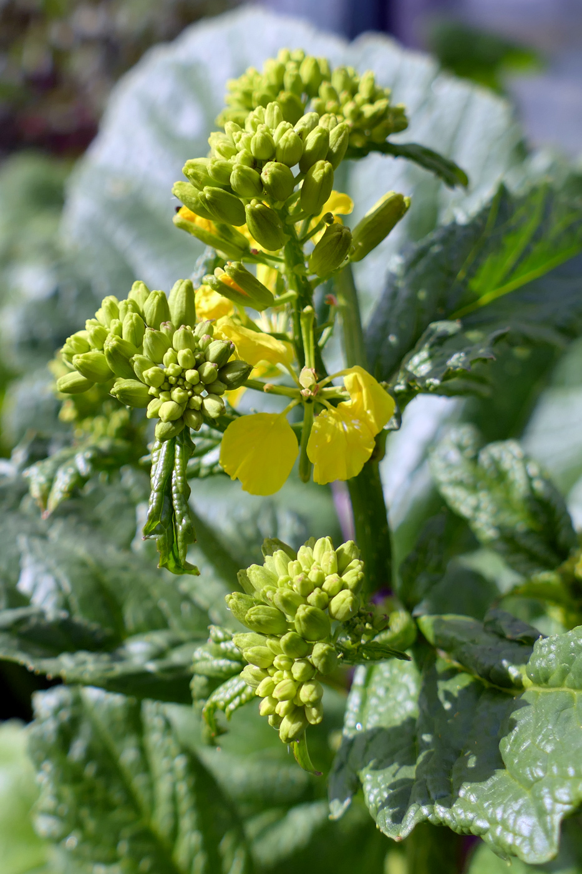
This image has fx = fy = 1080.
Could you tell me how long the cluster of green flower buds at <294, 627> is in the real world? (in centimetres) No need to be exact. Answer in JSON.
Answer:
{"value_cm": 2}
